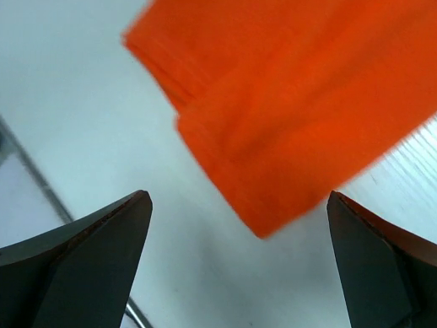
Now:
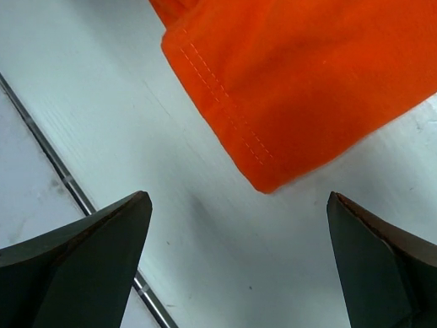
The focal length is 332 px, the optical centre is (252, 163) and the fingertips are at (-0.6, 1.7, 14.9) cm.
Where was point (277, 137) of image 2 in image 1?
[269, 193]
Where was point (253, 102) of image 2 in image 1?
[249, 168]
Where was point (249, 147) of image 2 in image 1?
[248, 202]
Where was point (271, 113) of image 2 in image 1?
[264, 176]
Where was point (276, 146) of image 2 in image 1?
[268, 200]
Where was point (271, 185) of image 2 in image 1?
[266, 231]
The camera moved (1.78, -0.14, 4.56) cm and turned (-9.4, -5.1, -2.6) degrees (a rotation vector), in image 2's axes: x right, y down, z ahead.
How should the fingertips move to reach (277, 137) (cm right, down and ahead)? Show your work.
Same point in image 1: (269, 193)
Lens distortion: small
Corrected for the turn = (269, 193) rotated by (9.4, 5.1, 2.6) degrees = (299, 140)
Parallax in x = 299 − 277 = 22 px
Pixels from centre = 299 − 252 = 47 px
Depth = (focal length × move right − pixels from centre × move ahead) / parallax = (332 × 1.78 − 47 × 4.56) / 22 = (590.96 − 214.32) / 22 = 376.64 / 22 = 17.1 cm
Right of the camera = (x − centre x) × depth / focal length = (277 − 252) × 17.1 / 332 = 1.3 cm
Down from the camera = (y − centre y) × depth / focal length = (137 − 163) × 17.1 / 332 = -1.3 cm
From the fingertips = (right, down, depth) − fingertips = (1.3, -1.3, 17.1) − (-0.6, 1.7, 14.9) = (1.9, -3.0, 2.2) cm
Between the fingers? no
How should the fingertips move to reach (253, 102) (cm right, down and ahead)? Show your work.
Same point in image 1: (249, 168)
Lens distortion: small
Corrected for the turn = (249, 168) rotated by (9.4, 5.1, 2.6) degrees = (280, 114)
Parallax in x = 280 − 253 = 27 px
Pixels from centre = 280 − 252 = 28 px
Depth = (focal length × move right − pixels from centre × move ahead) / parallax = (332 × 1.78 − 28 × 4.56) / 27 = (590.96 − 127.68) / 27 = 463.28 / 27 = 17.2 cm
Right of the camera = (x − centre x) × depth / focal length = (253 − 252) × 17.2 / 332 = 0.1 cm
Down from the camera = (y − centre y) × depth / focal length = (102 − 163) × 17.2 / 332 = -3.2 cm
From the fingertips = (right, down, depth) − fingertips = (0.1, -3.2, 17.2) − (-0.6, 1.7, 14.9) = (0.7, -4.9, 2.3) cm
Between the fingers? no
